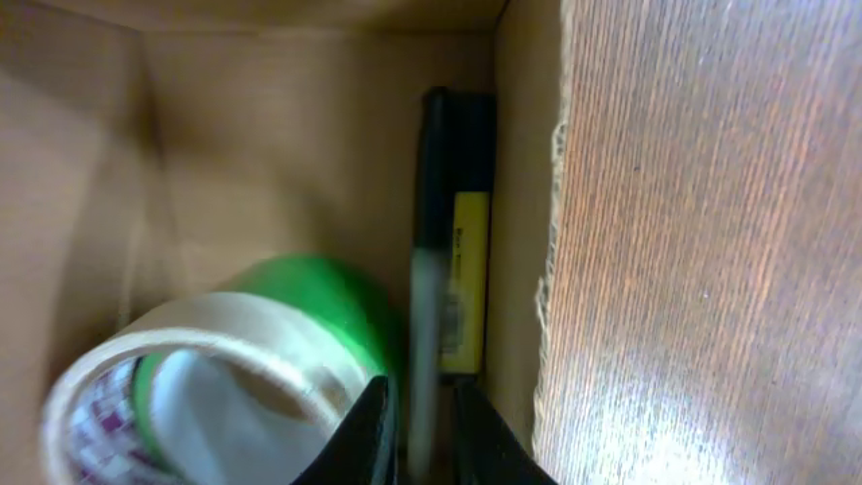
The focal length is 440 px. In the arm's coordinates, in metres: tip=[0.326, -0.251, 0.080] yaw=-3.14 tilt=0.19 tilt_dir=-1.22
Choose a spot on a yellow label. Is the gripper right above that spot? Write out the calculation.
Yellow label: pixel (468, 271)
Spot straight below the gripper: (441, 283)
Gap right in the picture ~ 0.009 m
Gap up in the picture ~ 0.005 m
Picture right, in the arm's axes = (cos(yaw), sin(yaw)) = (cos(-3.14), sin(-3.14)) = (-1.000, -0.002)
Picture up, in the arm's axes = (-sin(yaw), cos(yaw)) = (0.002, -1.000)
Move = gap right * picture right + gap up * picture up = 0.009 * (-1.000, -0.002) + 0.005 * (0.002, -1.000) = (-0.009, -0.005) m
Target = tip + move = (0.326, -0.251) + (-0.009, -0.005) = (0.317, -0.256) m
Distance to move = sqrt((-0.009)**2 + (-0.005)**2) = 0.010 m
Lined up (within 0.02 m)? 0.010 < 0.02, so yes
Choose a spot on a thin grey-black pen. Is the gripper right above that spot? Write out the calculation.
Thin grey-black pen: pixel (428, 271)
Spot straight below the gripper: (441, 283)
Gap right in the picture ~ -0.005 m
Gap up in the picture ~ 0.004 m
Picture right, in the arm's axes = (cos(yaw), sin(yaw)) = (cos(-3.14), sin(-3.14)) = (-1.000, -0.002)
Picture up, in the arm's axes = (-sin(yaw), cos(yaw)) = (0.002, -1.000)
Move = gap right * picture right + gap up * picture up = -0.005 * (-1.000, -0.002) + 0.004 * (0.002, -1.000) = (0.005, -0.004) m
Target = tip + move = (0.326, -0.251) + (0.005, -0.004) = (0.331, -0.255) m
Distance to move = sqrt(0.005**2 + (-0.004)**2) = 0.006 m
Lined up (within 0.02 m)? 0.006 < 0.02, so yes
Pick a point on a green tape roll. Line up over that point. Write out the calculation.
Green tape roll: pixel (330, 303)
Spot straight below the gripper: (441, 283)
Gap right in the picture ~ -0.037 m
Gap up in the picture ~ -0.002 m
Picture right, in the arm's axes = (cos(yaw), sin(yaw)) = (cos(-3.14), sin(-3.14)) = (-1.000, -0.002)
Picture up, in the arm's axes = (-sin(yaw), cos(yaw)) = (0.002, -1.000)
Move = gap right * picture right + gap up * picture up = -0.037 * (-1.000, -0.002) + (-0.002) * (0.002, -1.000) = (0.037, 0.002) m
Target = tip + move = (0.326, -0.251) + (0.037, 0.002) = (0.363, -0.249) m
Distance to move = sqrt(0.037**2 + 0.002**2) = 0.037 m
Lined up before the move (within 0.02 m)? 0.037 >= 0.02, so no
